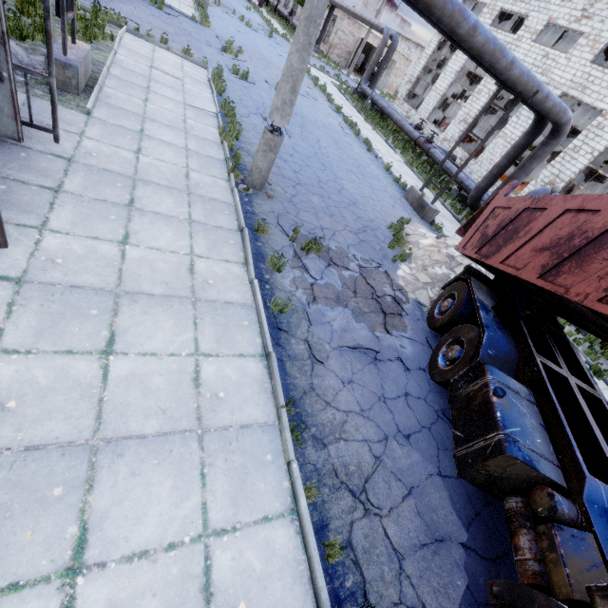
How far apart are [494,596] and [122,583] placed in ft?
10.7

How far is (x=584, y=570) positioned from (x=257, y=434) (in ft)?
11.2

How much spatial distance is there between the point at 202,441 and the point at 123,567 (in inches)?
45.9

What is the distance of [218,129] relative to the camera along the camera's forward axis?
9.28 meters

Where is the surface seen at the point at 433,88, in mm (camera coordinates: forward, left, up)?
(25812, -11011, 18270)

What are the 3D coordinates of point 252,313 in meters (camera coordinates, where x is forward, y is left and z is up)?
(5.02, 0.85, -0.16)

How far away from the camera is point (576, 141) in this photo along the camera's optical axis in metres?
16.9

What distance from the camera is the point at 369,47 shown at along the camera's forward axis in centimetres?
5316

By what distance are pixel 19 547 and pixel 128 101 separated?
9.33 metres

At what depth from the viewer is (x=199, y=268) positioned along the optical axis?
203 inches

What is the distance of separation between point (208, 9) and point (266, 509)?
32785 mm

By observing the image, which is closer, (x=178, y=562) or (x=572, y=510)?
(x=178, y=562)

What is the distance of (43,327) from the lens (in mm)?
3451

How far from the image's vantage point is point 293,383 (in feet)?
14.7

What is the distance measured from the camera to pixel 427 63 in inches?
1063

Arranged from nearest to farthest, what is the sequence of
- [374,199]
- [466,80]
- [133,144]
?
[133,144] < [374,199] < [466,80]

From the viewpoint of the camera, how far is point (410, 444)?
475 centimetres

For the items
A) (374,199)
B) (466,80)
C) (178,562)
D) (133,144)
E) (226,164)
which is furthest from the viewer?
(466,80)

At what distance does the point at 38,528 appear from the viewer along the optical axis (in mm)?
2461

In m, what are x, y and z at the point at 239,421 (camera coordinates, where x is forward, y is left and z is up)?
(3.77, 0.79, -1.45)

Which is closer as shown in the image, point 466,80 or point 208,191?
point 208,191

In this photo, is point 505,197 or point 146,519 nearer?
point 146,519

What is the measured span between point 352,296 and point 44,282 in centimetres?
520
